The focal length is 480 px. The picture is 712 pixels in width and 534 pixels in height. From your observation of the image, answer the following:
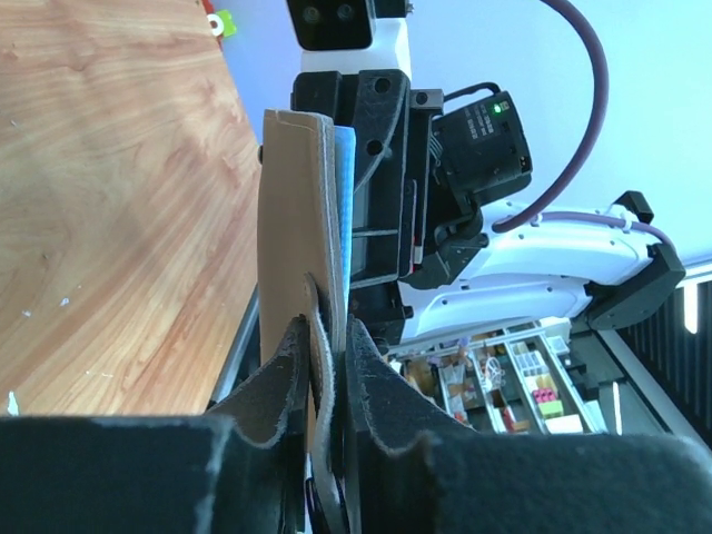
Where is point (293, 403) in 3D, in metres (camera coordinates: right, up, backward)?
(-0.011, -0.024, -0.083)

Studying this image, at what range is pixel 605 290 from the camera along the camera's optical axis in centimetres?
47.8

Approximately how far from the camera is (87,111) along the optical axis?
1.030 feet

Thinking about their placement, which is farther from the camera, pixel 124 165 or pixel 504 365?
pixel 504 365

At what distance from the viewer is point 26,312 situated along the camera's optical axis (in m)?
0.23

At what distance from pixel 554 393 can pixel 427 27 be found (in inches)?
182.98

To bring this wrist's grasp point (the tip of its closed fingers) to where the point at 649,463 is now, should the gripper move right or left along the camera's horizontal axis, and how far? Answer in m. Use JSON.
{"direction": "right", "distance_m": 0.028}

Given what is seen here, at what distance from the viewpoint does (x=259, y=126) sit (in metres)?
0.71

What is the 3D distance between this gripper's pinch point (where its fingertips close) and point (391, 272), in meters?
0.10

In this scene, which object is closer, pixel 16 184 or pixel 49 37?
pixel 16 184

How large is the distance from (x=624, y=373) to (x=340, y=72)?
16.681 feet

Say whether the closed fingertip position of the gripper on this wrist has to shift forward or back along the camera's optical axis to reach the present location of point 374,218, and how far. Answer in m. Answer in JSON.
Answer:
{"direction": "forward", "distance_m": 0.088}

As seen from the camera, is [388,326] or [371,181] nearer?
[371,181]

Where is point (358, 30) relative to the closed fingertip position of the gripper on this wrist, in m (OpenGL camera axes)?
(0.009, 0.138, -0.093)

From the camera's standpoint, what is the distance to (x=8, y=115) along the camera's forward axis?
0.24 meters

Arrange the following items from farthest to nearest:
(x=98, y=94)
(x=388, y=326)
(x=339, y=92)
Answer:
(x=388, y=326)
(x=98, y=94)
(x=339, y=92)

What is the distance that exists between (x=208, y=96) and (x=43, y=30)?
26.1 centimetres

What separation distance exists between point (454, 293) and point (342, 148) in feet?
1.23

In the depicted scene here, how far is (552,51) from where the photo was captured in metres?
0.68

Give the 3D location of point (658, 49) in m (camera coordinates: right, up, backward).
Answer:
(0.410, 0.296, -0.669)

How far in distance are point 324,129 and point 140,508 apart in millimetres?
103

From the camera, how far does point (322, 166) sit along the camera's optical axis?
11.9 centimetres

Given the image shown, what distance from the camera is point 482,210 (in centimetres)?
38.8

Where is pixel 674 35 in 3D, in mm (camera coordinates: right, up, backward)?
(426, 311, -659)

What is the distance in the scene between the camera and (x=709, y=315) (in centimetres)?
364.1

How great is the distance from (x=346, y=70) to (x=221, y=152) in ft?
1.06

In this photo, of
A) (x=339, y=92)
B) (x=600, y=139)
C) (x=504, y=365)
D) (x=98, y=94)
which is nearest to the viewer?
(x=339, y=92)
